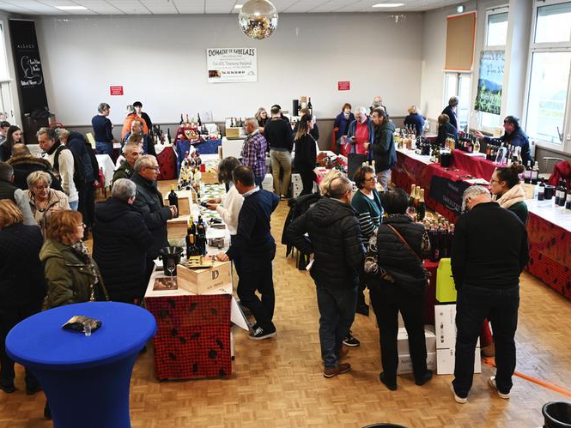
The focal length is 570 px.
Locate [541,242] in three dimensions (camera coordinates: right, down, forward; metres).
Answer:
(2.60, 0.29, 5.81)

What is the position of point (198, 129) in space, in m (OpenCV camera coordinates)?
(-1.76, -1.70, 11.45)

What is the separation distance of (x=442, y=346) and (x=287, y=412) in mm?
1262

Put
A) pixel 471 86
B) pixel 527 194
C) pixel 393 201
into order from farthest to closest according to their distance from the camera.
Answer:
pixel 471 86 > pixel 527 194 > pixel 393 201

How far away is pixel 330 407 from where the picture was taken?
12.5 feet

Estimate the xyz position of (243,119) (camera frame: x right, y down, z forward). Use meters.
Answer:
(-0.94, -2.10, 12.57)

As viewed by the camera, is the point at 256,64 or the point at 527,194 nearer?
the point at 527,194

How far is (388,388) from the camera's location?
159 inches

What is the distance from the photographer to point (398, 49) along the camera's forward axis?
13.5 m

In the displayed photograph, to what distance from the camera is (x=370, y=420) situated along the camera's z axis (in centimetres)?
369

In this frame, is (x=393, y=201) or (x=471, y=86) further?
(x=471, y=86)

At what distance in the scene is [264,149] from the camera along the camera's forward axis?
26.3ft

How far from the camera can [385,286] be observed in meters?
3.72

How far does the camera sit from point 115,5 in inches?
401

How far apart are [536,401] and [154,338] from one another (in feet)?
8.64

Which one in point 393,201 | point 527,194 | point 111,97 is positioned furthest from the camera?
point 111,97

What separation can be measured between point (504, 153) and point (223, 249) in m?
4.52

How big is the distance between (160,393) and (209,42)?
10.5m

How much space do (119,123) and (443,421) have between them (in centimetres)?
1124

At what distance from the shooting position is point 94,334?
261 centimetres

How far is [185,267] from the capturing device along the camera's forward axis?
391 centimetres

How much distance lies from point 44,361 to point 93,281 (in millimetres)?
1214
